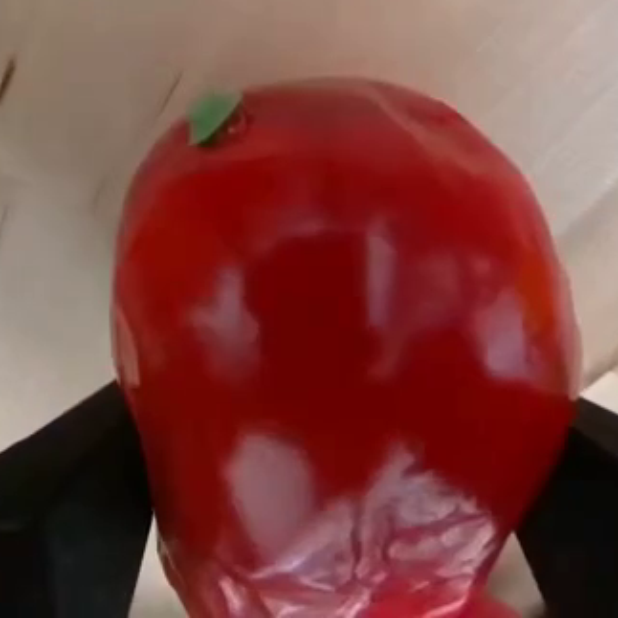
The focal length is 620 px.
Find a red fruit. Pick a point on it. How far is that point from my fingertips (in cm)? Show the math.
Where the fingertips would meet: at (332, 383), depth ≈ 10.9 cm
Red fruit: at (343, 322), depth ≈ 6.5 cm
Forward = object depth - fingertip depth = 6.5 - 10.9 = -4.4 cm
Right of the fingertips ≈ -0.3 cm
Down from the fingertips ≈ -1.4 cm
Distance = sqrt(forward^2 + right^2 + down^2) = sqrt((-4.4)^2 + (-0.3)^2 + (-1.4)^2) = 4.6 cm
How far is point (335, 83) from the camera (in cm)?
7.8
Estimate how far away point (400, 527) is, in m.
0.075
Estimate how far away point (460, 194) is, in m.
0.067
